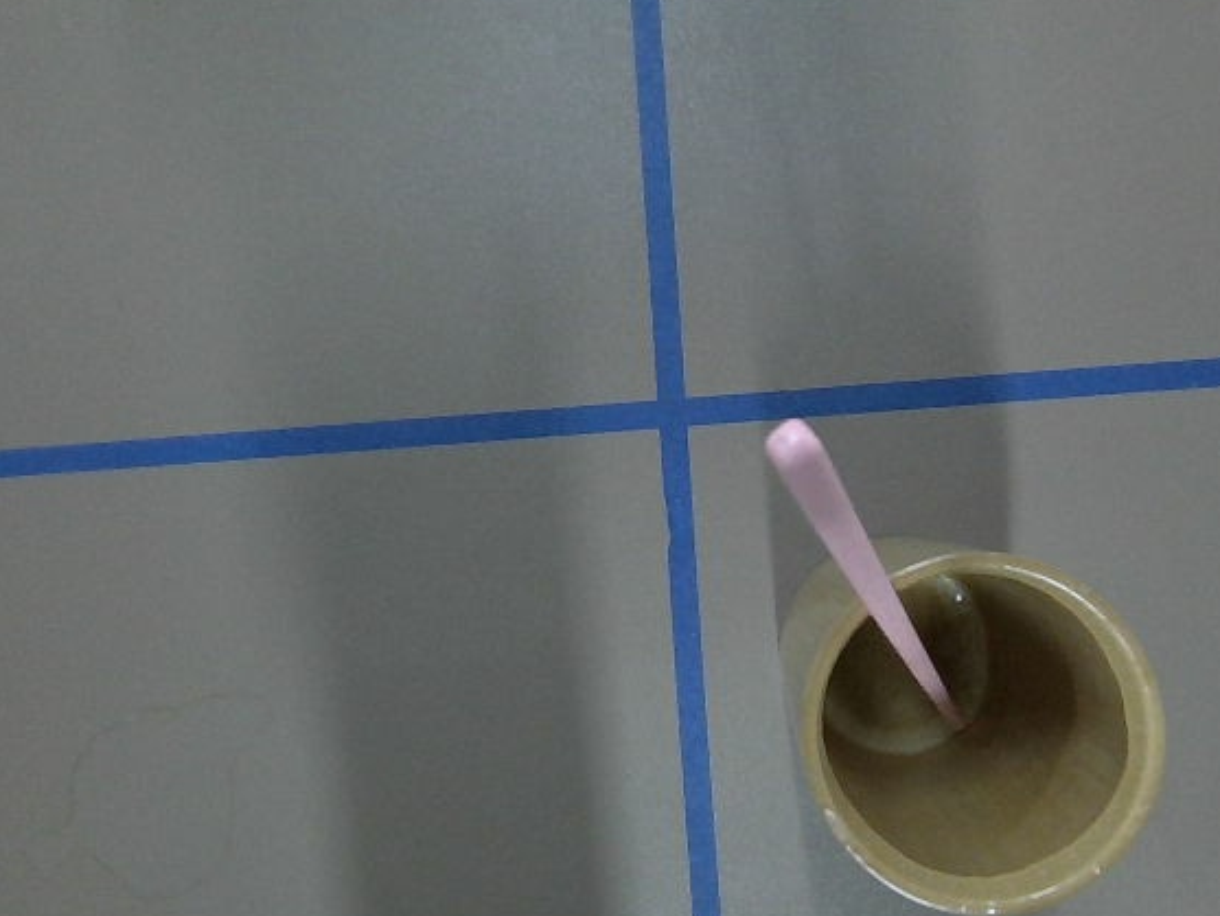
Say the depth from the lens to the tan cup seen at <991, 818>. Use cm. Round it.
27

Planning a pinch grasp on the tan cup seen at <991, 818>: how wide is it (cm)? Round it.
8

